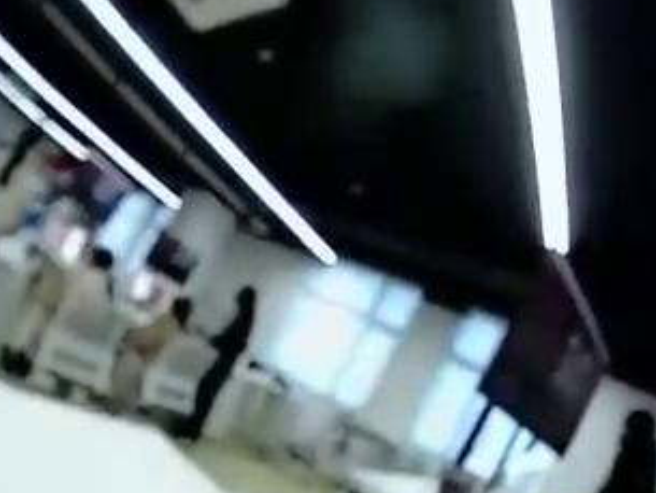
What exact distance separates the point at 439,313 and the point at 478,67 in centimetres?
308.1

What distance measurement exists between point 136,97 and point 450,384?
484.0 centimetres

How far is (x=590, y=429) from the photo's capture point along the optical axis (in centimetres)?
349.8

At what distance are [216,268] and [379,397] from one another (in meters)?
3.102

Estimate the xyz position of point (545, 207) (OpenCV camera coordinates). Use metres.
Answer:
(1.124, -0.240, 2.199)

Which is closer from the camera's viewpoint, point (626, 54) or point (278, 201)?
point (626, 54)

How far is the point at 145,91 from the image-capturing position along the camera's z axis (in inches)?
183.98

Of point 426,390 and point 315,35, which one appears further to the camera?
point 426,390

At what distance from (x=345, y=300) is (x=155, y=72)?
3362mm

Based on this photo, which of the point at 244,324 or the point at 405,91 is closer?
the point at 405,91

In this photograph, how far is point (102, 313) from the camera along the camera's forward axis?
246.0 cm

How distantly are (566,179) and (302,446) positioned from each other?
3665 mm

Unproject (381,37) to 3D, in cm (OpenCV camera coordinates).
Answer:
(22.5, -127.8, 254.8)

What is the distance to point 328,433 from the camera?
14.271ft

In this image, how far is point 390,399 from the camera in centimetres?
451.7

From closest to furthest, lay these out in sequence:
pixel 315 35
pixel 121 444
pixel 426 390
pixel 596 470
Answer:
pixel 121 444 < pixel 315 35 < pixel 596 470 < pixel 426 390

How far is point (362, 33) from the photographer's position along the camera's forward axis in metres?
2.587

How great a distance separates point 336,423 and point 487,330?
1891mm

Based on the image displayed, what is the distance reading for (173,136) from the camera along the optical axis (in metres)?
5.271

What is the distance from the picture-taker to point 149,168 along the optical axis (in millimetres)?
5859

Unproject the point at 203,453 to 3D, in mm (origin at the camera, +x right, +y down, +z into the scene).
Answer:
(-1138, 1597, 3410)

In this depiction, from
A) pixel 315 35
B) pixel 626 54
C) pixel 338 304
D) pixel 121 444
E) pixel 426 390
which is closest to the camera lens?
pixel 121 444

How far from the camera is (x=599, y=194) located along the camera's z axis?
2.416m
